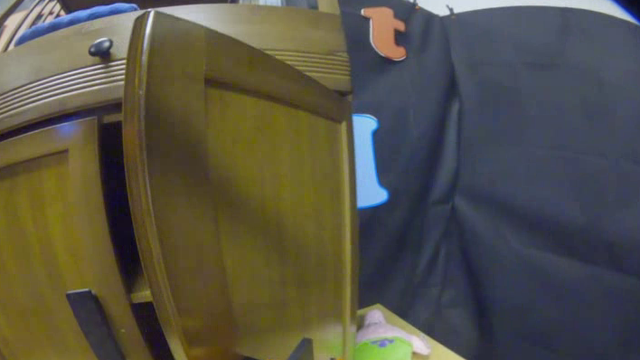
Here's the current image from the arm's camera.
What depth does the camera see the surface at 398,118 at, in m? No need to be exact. 0.88 m
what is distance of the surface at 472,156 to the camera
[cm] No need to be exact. 94 cm
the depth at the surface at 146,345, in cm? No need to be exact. 23 cm
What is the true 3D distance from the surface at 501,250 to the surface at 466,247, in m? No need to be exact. 0.15 m
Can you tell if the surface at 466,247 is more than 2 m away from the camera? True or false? False
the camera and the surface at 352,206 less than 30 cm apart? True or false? False
